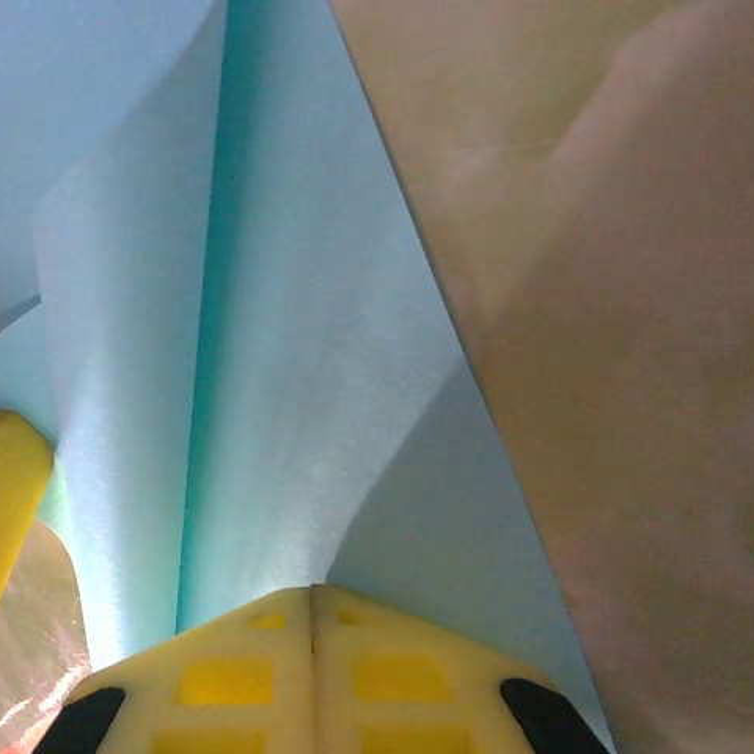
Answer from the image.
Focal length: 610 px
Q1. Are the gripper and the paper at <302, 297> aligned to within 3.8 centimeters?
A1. No

